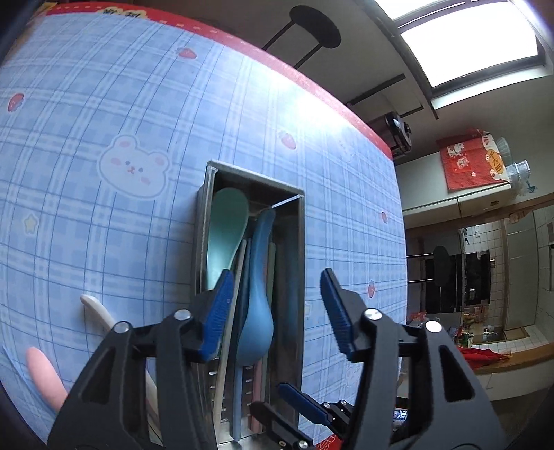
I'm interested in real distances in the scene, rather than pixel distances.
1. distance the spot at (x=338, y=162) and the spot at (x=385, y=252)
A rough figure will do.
20 centimeters.
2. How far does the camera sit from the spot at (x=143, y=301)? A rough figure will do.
13 centimeters.
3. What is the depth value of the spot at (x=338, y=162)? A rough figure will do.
33 centimeters.
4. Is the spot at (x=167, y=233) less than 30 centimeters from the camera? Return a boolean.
True
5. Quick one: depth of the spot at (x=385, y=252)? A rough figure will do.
38 centimeters.
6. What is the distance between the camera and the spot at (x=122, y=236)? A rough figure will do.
13 centimeters.
